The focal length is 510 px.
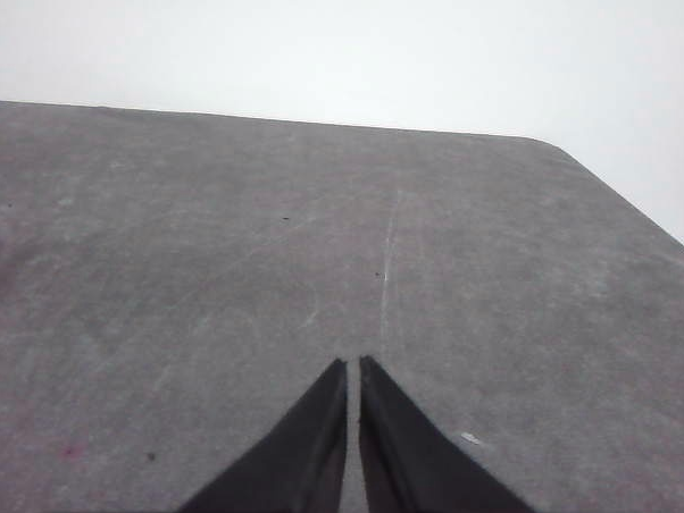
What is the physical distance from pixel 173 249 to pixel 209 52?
1.170 feet

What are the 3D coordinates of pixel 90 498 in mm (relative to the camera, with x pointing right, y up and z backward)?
(-107, -103, -222)

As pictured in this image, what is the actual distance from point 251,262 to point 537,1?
497 mm

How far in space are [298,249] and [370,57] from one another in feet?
1.162

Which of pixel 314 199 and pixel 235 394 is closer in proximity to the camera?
pixel 235 394

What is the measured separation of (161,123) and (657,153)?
670 mm

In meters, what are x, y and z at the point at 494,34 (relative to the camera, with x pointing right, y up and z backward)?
(0.191, 0.278, -0.641)

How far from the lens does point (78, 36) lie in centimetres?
63.4

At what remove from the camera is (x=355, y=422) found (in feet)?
0.881

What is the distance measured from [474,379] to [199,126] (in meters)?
0.489

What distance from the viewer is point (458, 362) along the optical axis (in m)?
0.314

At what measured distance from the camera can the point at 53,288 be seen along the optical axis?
341mm

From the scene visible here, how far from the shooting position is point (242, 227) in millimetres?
434

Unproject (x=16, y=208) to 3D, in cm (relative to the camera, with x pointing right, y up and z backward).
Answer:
(-26.6, 4.0, -42.8)

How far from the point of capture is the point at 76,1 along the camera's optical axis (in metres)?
0.614

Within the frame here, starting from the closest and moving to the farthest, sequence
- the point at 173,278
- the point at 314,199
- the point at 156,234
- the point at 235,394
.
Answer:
the point at 235,394
the point at 173,278
the point at 156,234
the point at 314,199

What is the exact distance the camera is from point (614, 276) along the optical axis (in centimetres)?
42.1

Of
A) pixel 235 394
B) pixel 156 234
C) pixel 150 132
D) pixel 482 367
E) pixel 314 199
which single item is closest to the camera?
pixel 235 394

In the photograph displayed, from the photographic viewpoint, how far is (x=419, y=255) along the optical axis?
42.0cm

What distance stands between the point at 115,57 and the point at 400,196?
1.347ft

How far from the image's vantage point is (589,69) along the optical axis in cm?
66.0

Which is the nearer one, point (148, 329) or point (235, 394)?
point (235, 394)
